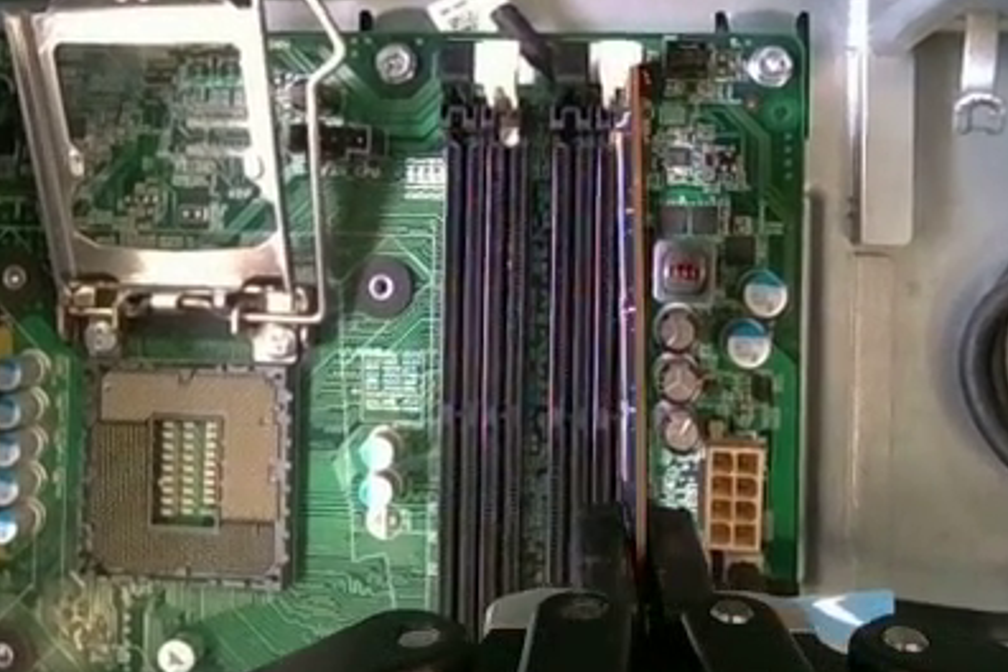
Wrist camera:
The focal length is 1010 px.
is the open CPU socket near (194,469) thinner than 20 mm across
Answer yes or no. No.
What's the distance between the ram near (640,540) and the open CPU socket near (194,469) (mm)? 95 mm.
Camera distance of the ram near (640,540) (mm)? 151 mm.
